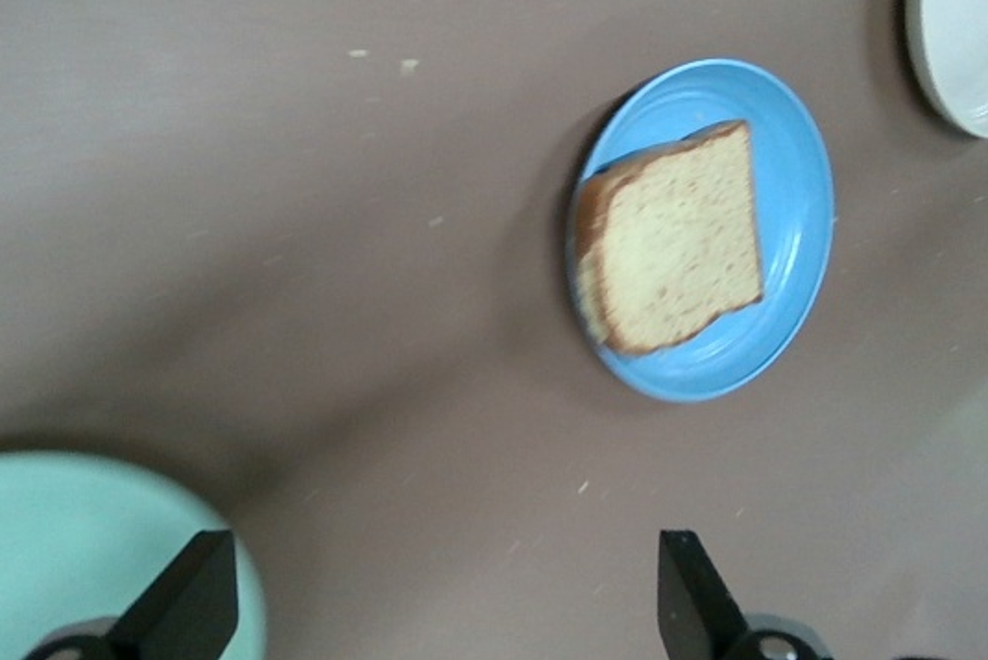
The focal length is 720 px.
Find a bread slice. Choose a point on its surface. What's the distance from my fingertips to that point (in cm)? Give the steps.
Where the fingertips would meet: at (450, 544), depth ≈ 16.4 cm
Bread slice: at (667, 248), depth ≈ 39.2 cm
Forward = object depth − fingertip depth = 39.2 − 16.4 = 22.8 cm
Right of the fingertips ≈ 10.5 cm
Down from the fingertips ≈ -7.6 cm
Distance = √(forward² + right² + down²) = √(22.8² + 10.5² + (-7.6)²) = 26.2 cm
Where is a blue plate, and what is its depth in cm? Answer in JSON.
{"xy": [687, 98], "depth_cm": 41.4}
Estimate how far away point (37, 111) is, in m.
0.28
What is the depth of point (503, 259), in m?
0.39
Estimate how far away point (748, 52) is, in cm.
44.3
